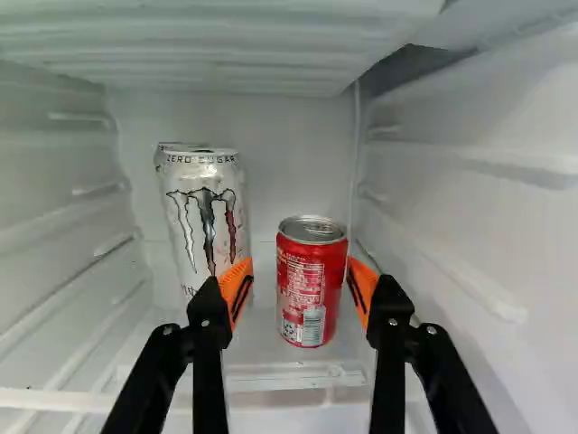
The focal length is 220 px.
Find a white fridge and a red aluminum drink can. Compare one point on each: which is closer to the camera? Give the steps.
White fridge: pixel (446, 169), depth: about 17.7 cm
Red aluminum drink can: pixel (312, 241), depth: about 15.3 cm
Depths: 15.3 < 17.7
Closer: red aluminum drink can
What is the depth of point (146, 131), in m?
0.315
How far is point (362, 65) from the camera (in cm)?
18.0
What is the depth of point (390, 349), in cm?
10.6
